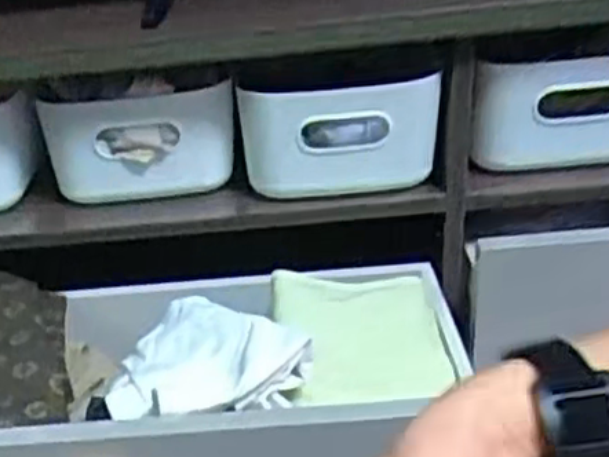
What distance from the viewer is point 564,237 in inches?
33.85

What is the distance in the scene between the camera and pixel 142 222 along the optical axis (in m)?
0.93

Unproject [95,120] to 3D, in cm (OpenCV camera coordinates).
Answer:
(-20.5, -10.6, 90.6)

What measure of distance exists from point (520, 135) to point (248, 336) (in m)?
0.36

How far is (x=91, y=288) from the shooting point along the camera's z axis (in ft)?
3.13

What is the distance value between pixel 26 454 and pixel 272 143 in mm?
405

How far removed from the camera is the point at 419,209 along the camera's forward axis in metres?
0.97

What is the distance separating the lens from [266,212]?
3.117 feet

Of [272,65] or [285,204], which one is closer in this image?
[272,65]

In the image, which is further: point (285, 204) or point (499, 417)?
point (285, 204)

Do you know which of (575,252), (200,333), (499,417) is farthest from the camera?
(575,252)

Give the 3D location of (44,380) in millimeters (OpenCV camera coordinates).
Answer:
(-215, 126, 749)

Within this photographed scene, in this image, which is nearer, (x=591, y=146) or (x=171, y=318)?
(x=171, y=318)

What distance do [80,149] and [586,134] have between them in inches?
19.43

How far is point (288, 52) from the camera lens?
847mm

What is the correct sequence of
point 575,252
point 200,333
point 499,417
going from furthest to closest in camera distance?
1. point 575,252
2. point 200,333
3. point 499,417

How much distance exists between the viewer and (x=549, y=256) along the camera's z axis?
2.833ft

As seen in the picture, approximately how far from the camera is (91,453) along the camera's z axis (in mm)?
649

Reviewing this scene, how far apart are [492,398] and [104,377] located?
52.8 centimetres

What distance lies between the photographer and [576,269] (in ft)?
2.86

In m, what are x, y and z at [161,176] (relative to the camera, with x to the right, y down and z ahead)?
(-0.147, -0.053, 0.953)

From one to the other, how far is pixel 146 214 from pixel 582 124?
0.43m

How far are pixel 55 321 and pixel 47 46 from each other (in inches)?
9.91
